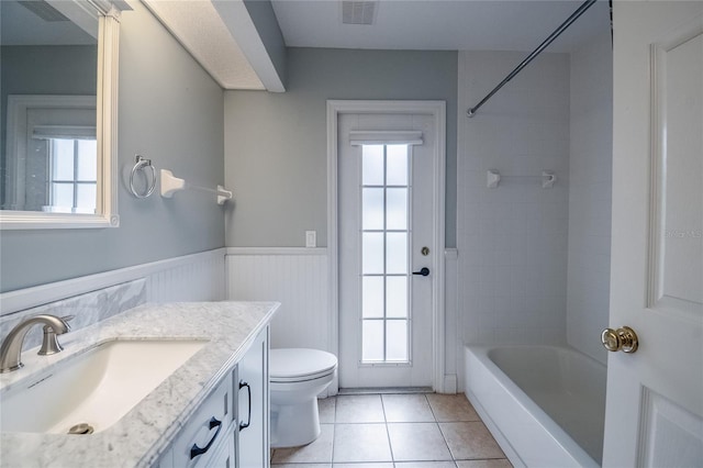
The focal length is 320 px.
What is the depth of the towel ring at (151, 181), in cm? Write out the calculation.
Endpoints: (148, 158), (137, 198)
Physical size: about 16.0 cm
Apparent size = sqrt((148 - 137)^2 + (198 - 158)^2) = 41 px
Depth = focal length * physical size / apparent size = 320 * 16.0 / 41 = 124.9 cm
